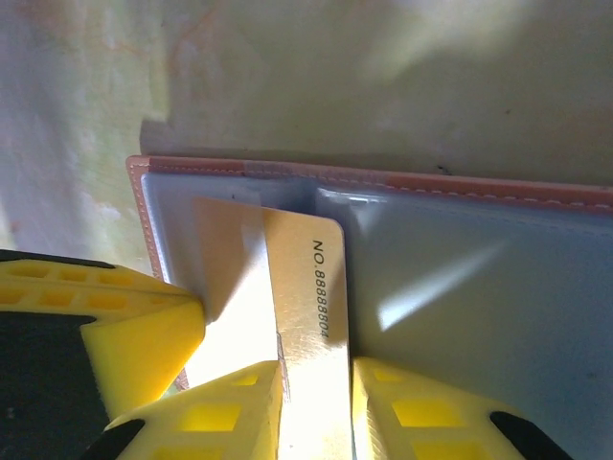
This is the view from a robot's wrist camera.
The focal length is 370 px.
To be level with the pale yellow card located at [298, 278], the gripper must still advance 12 millimeters.
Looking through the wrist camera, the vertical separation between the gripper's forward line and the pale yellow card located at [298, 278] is 21 millimeters up.
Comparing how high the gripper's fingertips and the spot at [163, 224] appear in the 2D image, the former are lower.
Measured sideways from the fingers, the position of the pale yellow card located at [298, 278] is 5 millimeters to the left.
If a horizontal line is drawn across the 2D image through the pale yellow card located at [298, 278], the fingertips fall below it.
